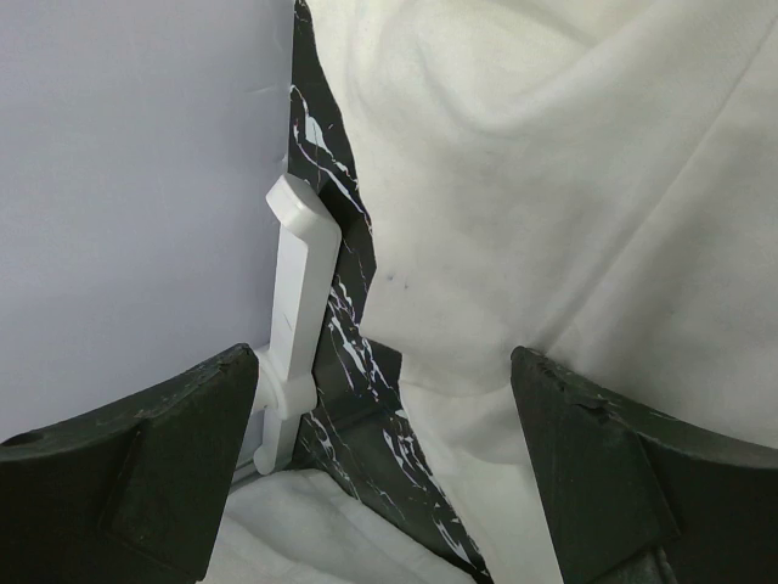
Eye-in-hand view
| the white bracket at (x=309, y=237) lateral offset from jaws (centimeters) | left: 4 |
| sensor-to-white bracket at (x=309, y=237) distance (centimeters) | 22 |
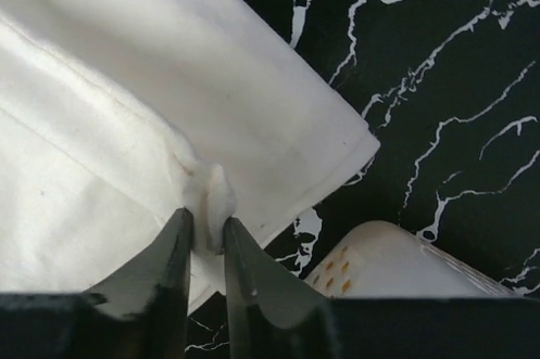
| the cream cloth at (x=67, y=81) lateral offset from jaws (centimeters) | left: 6 |
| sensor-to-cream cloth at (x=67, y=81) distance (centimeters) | 17 |
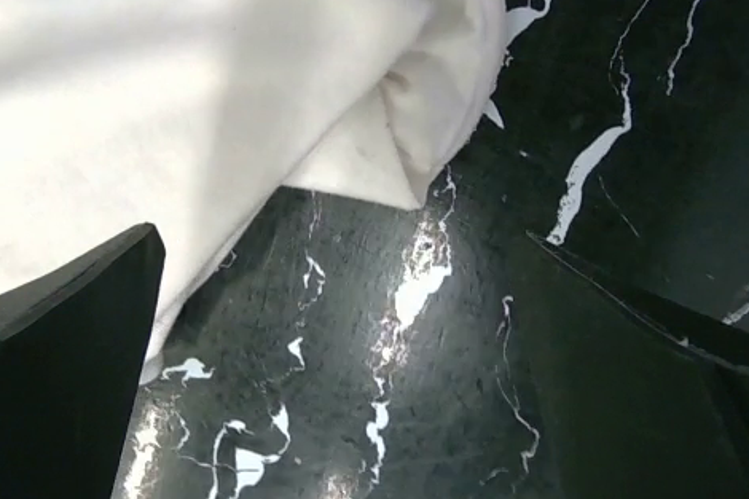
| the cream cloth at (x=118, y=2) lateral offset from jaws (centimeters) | left: 6 |
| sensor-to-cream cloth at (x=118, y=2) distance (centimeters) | 19 |
